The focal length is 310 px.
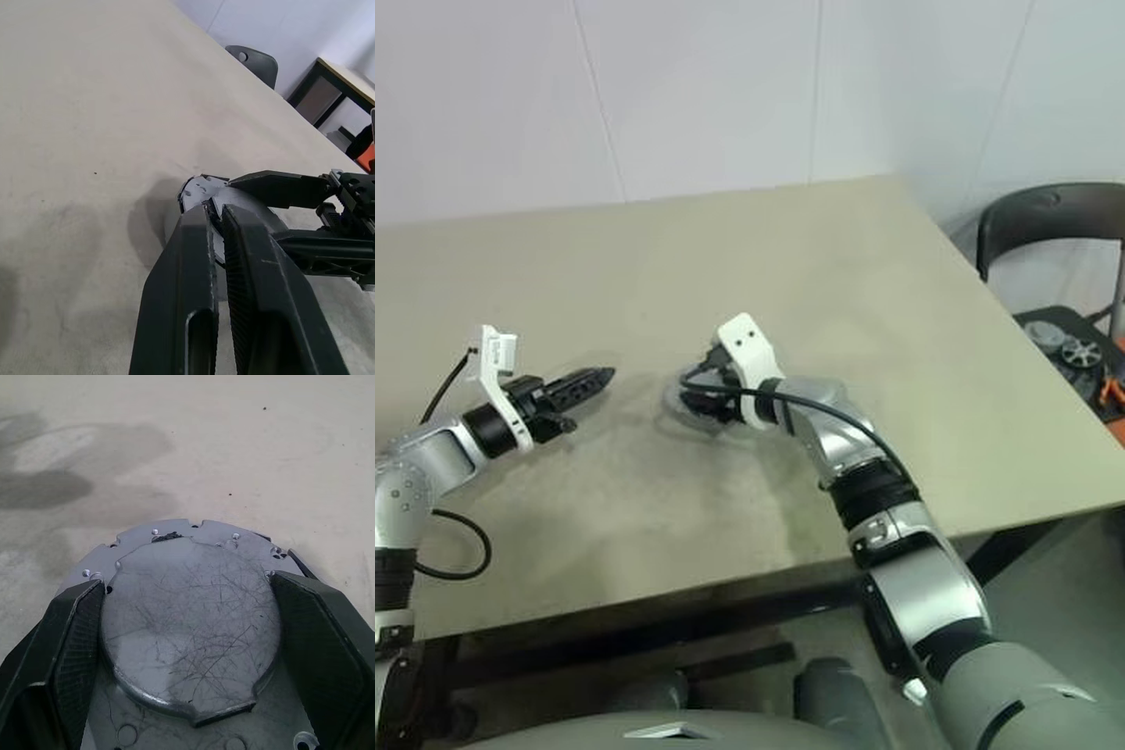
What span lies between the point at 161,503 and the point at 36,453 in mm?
108

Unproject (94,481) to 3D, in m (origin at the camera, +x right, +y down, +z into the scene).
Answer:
(-0.060, -0.052, 0.195)

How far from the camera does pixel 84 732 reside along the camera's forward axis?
0.247 feet

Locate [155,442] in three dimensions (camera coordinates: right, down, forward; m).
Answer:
(-0.023, -0.088, 0.223)

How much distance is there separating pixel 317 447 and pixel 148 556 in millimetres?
160

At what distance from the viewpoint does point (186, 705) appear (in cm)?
7.7

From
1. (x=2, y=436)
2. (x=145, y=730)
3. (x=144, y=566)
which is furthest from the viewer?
(x=2, y=436)

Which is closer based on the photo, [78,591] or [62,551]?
[78,591]

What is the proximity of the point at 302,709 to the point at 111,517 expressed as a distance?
0.134 m

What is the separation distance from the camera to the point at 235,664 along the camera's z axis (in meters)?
0.085

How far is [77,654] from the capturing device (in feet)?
0.237

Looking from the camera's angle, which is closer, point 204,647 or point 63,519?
point 204,647

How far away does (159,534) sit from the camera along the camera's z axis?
0.121 metres

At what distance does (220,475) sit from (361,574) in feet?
0.323

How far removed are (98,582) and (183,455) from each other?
144mm

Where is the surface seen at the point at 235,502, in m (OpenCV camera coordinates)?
(0.027, -0.035, 0.181)

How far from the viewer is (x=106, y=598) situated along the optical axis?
0.324ft

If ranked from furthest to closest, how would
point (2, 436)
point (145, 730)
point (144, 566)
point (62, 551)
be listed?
point (2, 436) → point (62, 551) → point (144, 566) → point (145, 730)

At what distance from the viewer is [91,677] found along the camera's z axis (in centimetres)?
8.2

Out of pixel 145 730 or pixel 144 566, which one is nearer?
pixel 145 730

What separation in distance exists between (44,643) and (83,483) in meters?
0.151

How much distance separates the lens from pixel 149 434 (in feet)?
0.756

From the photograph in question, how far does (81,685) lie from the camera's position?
73mm
